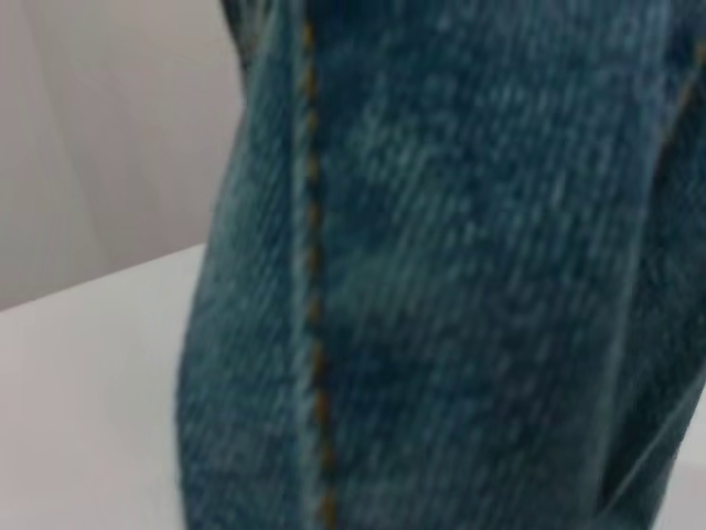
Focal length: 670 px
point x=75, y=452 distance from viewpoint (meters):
0.378
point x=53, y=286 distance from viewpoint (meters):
0.815
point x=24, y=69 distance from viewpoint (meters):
0.693
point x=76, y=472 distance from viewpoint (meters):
0.362
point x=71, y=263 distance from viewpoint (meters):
0.822
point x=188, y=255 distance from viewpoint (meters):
0.625
